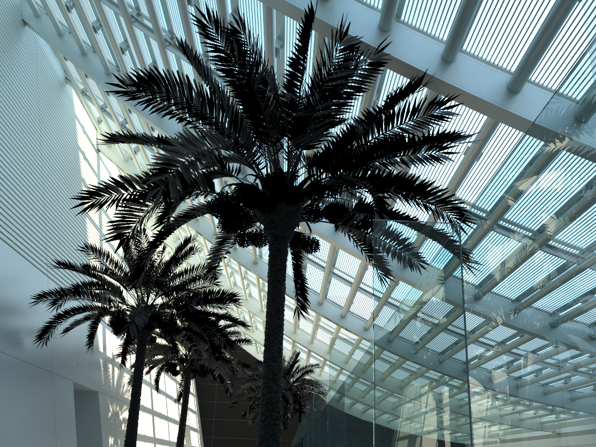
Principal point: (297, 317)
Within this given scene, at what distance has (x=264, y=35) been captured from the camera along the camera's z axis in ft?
27.2

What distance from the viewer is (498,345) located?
2.34 m

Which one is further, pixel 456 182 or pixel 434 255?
pixel 456 182

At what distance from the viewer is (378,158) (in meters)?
5.95

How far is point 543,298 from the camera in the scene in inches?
76.2

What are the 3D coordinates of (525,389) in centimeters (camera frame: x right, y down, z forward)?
(92, 29, 205)

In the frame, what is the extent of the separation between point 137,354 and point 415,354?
33.4 ft

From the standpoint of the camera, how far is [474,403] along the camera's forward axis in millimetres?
2595

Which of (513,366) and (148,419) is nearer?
(513,366)

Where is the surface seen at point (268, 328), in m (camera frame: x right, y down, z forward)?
(-0.36, 0.13, 6.25)

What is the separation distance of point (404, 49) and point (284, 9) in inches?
71.2

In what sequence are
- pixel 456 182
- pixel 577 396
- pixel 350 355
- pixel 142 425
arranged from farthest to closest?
pixel 142 425 → pixel 456 182 → pixel 350 355 → pixel 577 396

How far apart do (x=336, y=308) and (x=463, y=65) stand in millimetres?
12174

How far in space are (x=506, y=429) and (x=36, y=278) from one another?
1253 centimetres

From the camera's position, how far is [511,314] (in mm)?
2214

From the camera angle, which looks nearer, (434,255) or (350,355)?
(434,255)

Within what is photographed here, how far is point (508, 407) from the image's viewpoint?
7.22 feet

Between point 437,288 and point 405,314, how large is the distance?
0.24m

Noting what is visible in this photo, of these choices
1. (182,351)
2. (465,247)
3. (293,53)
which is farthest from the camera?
(182,351)

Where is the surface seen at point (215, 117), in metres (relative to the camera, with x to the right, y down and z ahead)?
(-0.95, -2.32, 5.87)

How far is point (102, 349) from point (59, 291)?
233 inches

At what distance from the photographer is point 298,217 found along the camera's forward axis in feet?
21.8

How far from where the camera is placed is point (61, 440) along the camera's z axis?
12.2 metres
